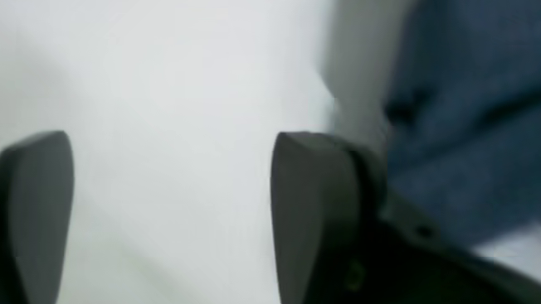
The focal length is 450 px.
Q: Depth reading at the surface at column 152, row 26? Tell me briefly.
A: About 9.9 inches.
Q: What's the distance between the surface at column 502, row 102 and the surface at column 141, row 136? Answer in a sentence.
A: I'd say 7.4 inches.
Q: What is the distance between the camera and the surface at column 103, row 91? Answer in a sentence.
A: The camera is 9.6 inches from the surface at column 103, row 91.
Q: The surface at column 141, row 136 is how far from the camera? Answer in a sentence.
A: I'd say 9.6 inches.
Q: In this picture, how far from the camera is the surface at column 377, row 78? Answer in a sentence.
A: The camera is 10.1 inches from the surface at column 377, row 78.
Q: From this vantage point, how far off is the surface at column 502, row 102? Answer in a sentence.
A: I'd estimate 10.2 inches.
